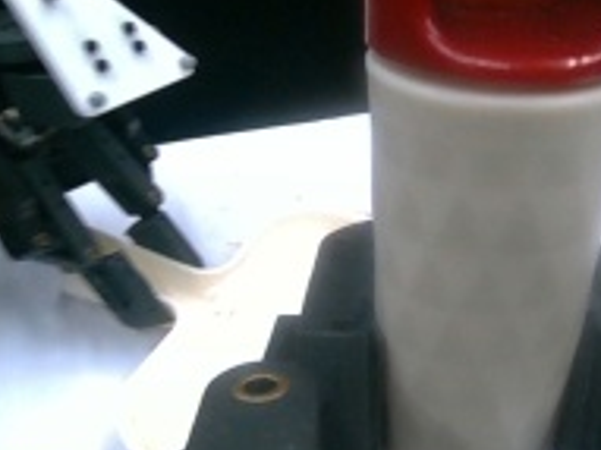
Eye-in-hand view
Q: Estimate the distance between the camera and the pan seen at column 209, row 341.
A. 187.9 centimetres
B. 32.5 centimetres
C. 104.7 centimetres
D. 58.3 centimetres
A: B
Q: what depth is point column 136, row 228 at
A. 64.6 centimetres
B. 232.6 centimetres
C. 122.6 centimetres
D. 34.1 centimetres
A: D
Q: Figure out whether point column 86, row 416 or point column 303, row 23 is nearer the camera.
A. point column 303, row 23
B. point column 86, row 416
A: B
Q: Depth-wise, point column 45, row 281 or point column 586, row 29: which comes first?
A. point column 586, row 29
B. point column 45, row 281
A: A
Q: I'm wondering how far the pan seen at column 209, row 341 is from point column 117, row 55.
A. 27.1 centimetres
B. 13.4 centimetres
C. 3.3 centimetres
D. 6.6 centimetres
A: B
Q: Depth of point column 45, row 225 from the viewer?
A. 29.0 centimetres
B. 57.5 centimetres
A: A
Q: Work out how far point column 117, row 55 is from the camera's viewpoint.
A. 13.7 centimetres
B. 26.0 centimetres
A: B
